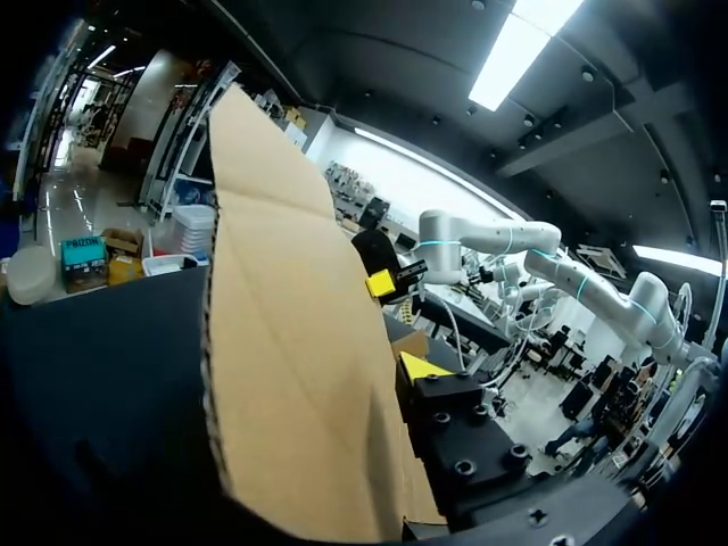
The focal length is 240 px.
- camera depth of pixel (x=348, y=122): 4.44 metres.
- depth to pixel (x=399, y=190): 4.84 metres.
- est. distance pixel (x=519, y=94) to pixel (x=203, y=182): 4.12 metres.
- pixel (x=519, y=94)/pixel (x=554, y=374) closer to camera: Pixel (x=519, y=94).
